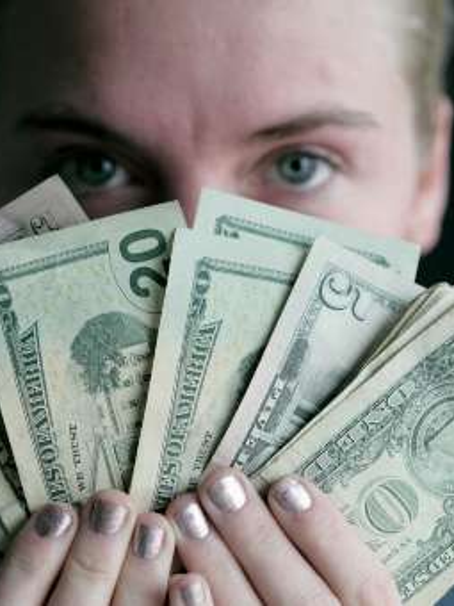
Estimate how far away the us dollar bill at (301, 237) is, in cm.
60.4
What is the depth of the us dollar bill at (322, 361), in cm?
58.7
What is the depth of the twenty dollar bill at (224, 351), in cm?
58.8
